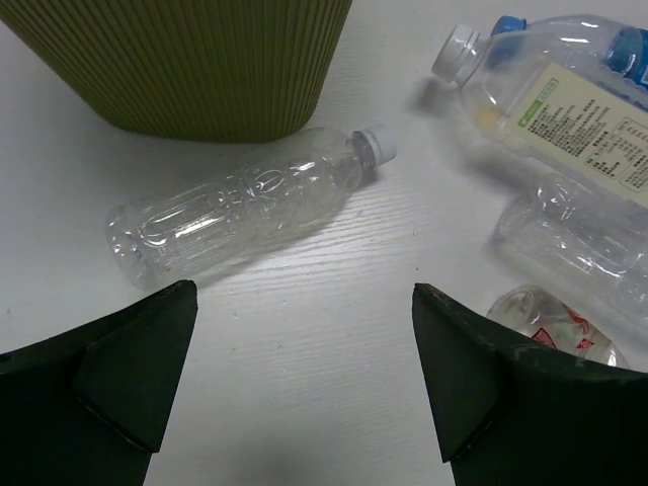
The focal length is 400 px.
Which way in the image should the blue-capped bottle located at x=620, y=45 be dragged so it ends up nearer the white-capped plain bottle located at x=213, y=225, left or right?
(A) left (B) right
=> A
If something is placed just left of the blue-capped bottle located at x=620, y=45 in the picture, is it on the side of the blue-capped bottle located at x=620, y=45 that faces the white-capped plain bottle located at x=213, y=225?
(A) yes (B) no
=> A
